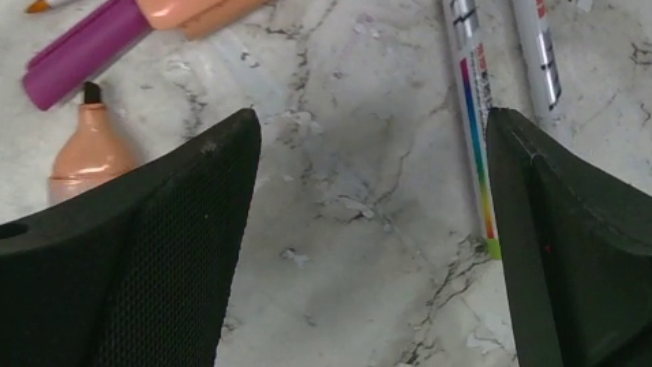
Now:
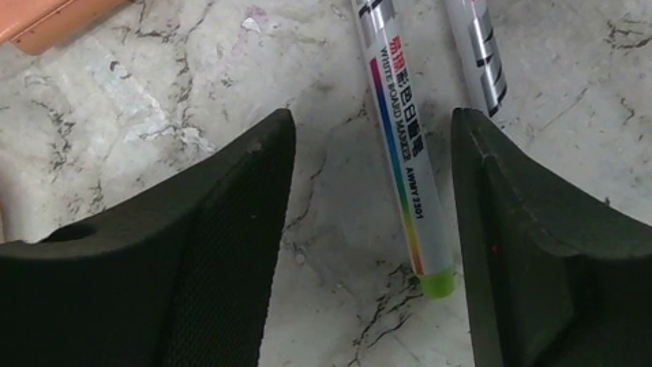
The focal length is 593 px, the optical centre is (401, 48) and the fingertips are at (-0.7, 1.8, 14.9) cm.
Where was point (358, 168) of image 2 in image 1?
[439, 151]
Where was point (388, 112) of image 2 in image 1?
[473, 103]
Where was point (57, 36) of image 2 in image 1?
[211, 26]
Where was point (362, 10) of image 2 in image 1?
[456, 20]
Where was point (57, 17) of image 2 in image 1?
[219, 9]
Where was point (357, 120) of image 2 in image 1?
[441, 111]
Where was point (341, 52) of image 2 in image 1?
[430, 56]
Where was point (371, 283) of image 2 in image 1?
[444, 250]
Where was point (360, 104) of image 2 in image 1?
[444, 98]
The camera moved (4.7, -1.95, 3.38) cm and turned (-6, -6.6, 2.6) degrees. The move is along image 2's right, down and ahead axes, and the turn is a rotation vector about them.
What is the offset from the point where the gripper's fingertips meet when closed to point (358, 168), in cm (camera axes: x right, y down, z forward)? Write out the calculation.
In image 1: (439, 151)
Lens distortion: small
With the camera's turn undone = (439, 151) rotated by (6, 6.6, -2.6) degrees = (511, 86)
Parallax in x = 511 - 358 = 153 px
Pixels from centre = 511 - 401 = 110 px
Depth = (focal length * move right - pixels from centre * move ahead) / parallax = (593 * 4.7 - 110 * 3.38) / 153 = (2787.1 - 371.8) / 153 = 2415.3 / 153 = 15.8 cm
Right of the camera = (x - centre x) * depth / focal length = (358 - 401) * 15.8 / 593 = -1.1 cm
Down from the camera = (y - centre y) * depth / focal length = (168 - 48) * 15.8 / 593 = 3.2 cm
From the fingertips = (right, down, depth) - fingertips = (-1.1, 3.2, 15.8) - (-0.7, 1.8, 14.9) = (-0.4, 1.4, 0.9) cm
Between the fingers? maybe
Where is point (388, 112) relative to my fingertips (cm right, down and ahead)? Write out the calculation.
In image 1: (473, 103)
Lens distortion: small
With the camera's turn undone = (473, 103) rotated by (6, 6.6, -2.6) degrees = (544, 36)
Parallax in x = 544 - 388 = 156 px
Pixels from centre = 544 - 401 = 143 px
Depth = (focal length * move right - pixels from centre * move ahead) / parallax = (593 * 4.7 - 143 * 3.38) / 156 = (2787.1 - 483.34) / 156 = 2303.76 / 156 = 14.8 cm
Right of the camera = (x - centre x) * depth / focal length = (388 - 401) * 14.8 / 593 = -0.3 cm
Down from the camera = (y - centre y) * depth / focal length = (112 - 48) * 14.8 / 593 = 1.6 cm
From the fingertips = (right, down, depth) - fingertips = (-0.3, 1.6, 14.8) - (-0.7, 1.8, 14.9) = (0.4, -0.2, -0.1) cm
Between the fingers? yes
